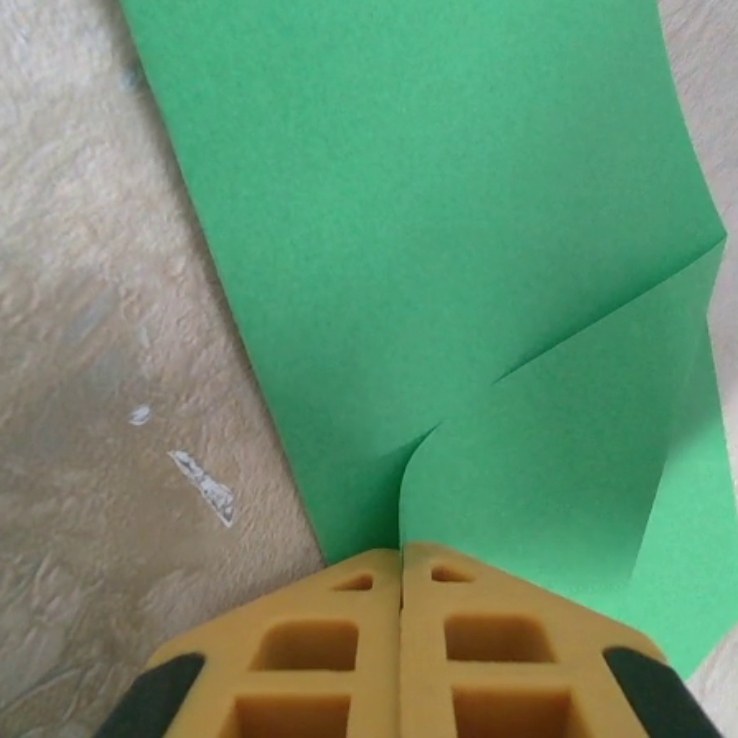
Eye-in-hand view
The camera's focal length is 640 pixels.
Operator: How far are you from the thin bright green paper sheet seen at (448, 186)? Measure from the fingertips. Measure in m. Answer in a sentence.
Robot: The thin bright green paper sheet is 0.057 m away.
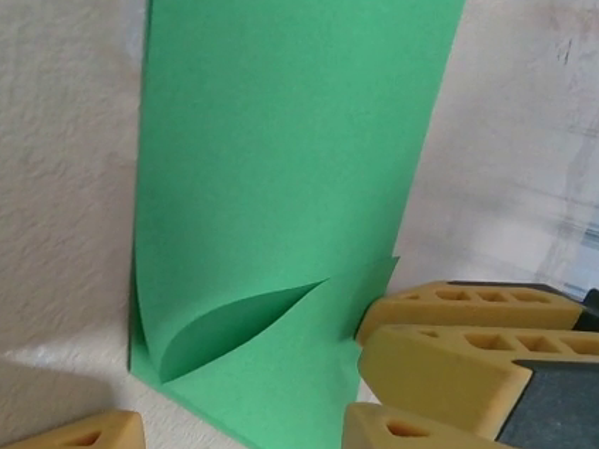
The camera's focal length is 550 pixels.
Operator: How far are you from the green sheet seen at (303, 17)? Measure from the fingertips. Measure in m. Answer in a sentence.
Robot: The green sheet is 0.072 m away.
